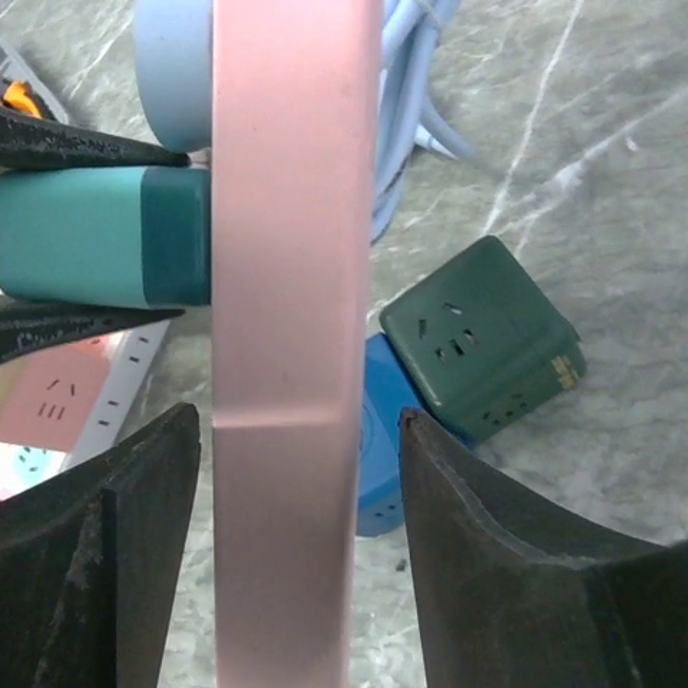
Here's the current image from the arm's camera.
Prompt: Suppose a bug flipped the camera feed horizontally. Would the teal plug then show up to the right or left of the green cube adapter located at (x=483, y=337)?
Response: Right.

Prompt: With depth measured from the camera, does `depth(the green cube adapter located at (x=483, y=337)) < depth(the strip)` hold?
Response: No.

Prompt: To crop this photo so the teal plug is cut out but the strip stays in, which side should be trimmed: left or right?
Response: Left.

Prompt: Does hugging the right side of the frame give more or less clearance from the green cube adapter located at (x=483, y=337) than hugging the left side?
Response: Less.

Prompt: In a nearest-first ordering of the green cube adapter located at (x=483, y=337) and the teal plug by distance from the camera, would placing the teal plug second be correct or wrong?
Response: Wrong.

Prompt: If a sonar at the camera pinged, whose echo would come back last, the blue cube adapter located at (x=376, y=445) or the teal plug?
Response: The blue cube adapter.

